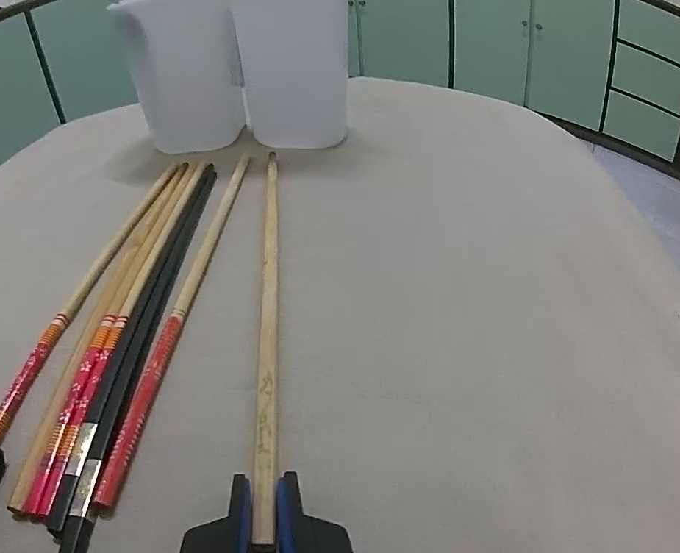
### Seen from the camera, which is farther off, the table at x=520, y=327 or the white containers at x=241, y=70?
The white containers

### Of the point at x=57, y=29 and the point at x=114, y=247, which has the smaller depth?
The point at x=114, y=247

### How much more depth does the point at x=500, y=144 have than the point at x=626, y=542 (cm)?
20.9 centimetres

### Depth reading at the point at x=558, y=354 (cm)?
15.2 centimetres

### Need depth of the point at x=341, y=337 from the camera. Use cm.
15.8 centimetres

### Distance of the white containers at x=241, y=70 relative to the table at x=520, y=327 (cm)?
22.5 centimetres

